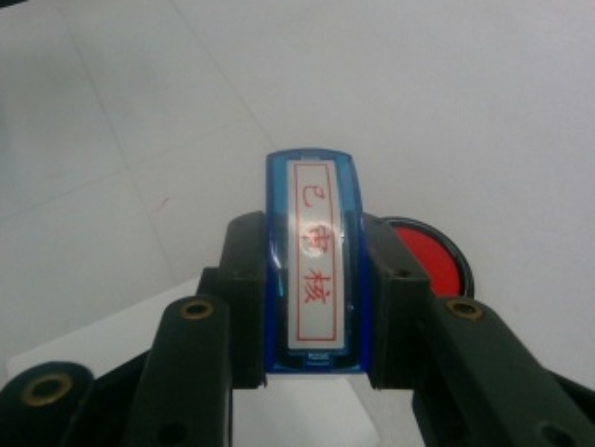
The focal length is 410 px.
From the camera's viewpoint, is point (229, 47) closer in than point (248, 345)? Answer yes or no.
No

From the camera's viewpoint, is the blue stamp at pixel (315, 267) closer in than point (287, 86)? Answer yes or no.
Yes

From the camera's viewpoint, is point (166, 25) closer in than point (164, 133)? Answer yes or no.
No

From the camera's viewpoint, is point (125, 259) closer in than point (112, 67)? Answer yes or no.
Yes

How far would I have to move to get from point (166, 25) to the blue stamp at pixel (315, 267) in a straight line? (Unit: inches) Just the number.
13.1

